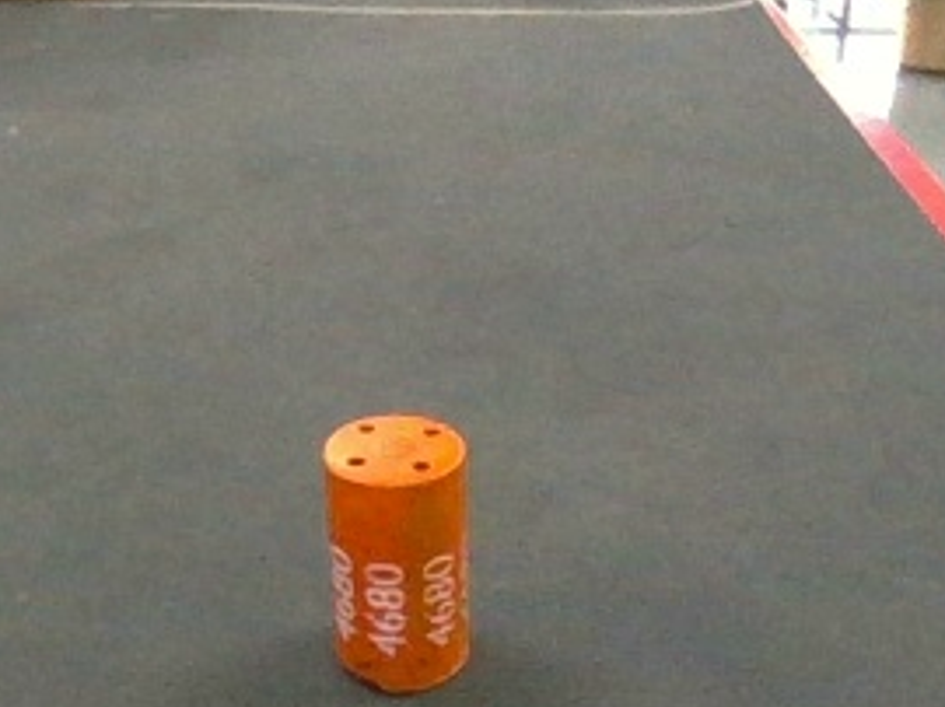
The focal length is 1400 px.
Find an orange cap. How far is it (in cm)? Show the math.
Location: (400, 554)
Edge pixels: (393, 414), (402, 694)
Size in pixels = √((402 − 393)² + (694 − 414)²) = 280 px
Real size ≈ 8.9 cm
Distance from the camera = focal length × real size ÷ size in pixels = 1400 × 8.9 ÷ 280 = 44.5 cm
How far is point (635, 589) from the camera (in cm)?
50.4
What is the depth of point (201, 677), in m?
0.458
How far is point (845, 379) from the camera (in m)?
0.672
